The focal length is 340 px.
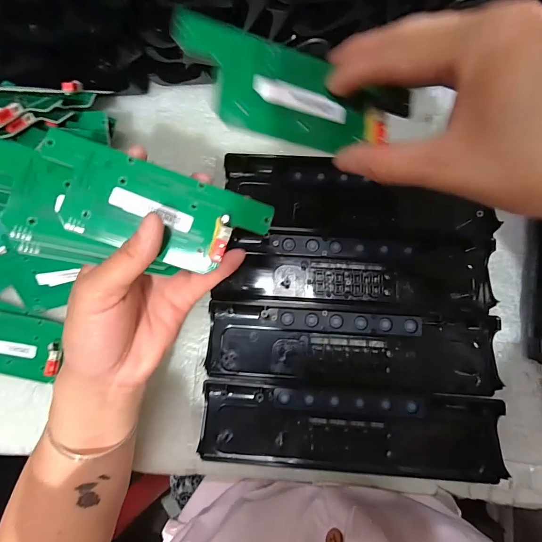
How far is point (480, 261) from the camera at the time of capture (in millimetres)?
304

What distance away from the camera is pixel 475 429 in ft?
0.939

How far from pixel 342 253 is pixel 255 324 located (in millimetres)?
104

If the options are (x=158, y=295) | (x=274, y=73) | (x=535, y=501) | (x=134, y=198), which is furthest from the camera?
(x=535, y=501)

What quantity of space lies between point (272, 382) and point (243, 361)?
3.2 cm

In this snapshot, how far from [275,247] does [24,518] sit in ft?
0.898

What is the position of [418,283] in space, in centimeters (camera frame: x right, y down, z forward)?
(13.5, 1.2, 31.1)

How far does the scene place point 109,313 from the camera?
186 millimetres

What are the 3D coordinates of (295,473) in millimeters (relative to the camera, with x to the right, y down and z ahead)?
(21, 176, 297)

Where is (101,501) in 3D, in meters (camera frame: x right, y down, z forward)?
(-0.128, 0.173, 0.256)

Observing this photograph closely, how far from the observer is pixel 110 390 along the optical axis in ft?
0.699

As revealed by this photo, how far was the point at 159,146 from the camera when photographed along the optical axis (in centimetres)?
34.3

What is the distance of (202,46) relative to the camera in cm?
17.0

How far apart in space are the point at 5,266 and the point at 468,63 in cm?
37.5

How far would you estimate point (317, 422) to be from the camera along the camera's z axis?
0.977 ft

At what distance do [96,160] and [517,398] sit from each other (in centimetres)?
37.6

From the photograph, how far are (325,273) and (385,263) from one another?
56 millimetres

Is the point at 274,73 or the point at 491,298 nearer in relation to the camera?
the point at 274,73

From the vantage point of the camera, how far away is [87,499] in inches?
9.61

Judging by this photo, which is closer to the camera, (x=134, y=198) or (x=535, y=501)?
(x=134, y=198)

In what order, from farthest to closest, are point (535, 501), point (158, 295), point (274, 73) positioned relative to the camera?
point (535, 501)
point (158, 295)
point (274, 73)

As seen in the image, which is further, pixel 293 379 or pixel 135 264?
pixel 293 379

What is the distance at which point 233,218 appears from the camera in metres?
0.213
